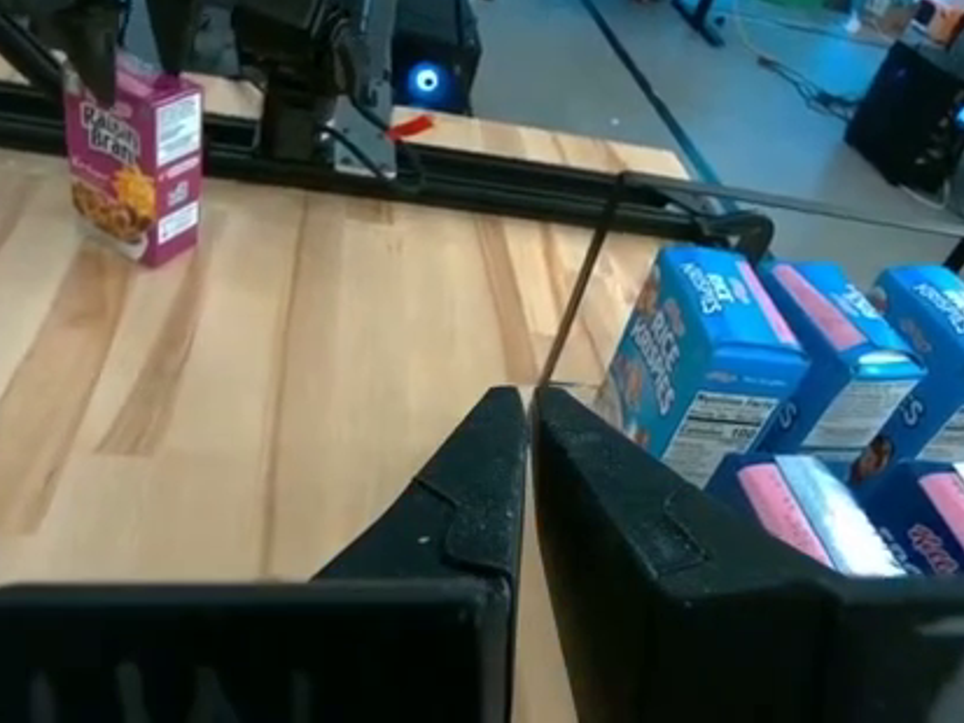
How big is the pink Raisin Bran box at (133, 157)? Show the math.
Actual size ≈ 12.5 cm
Opposite edges: (133, 59), (133, 257)
Size in pixels = 257 − 59 = 198 px
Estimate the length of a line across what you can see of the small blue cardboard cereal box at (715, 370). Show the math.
Actual size ≈ 7.2 cm
Opposite edges: (636, 310), (770, 411)
Size in pixels = √((770 − 636)² + (411 − 310)²) = 168 px
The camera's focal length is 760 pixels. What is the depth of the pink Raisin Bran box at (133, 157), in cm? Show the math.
Distance = focal length × actual size ÷ size in pixels = 760 × 12.5 ÷ 198 = 48.0 cm
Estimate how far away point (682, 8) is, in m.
4.648
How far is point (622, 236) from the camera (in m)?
0.675
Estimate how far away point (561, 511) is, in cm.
8.5
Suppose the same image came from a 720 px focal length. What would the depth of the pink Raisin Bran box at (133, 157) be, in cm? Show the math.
Distance = focal length × actual size ÷ size in pixels = 720 × 12.5 ÷ 198 = 45.5 cm
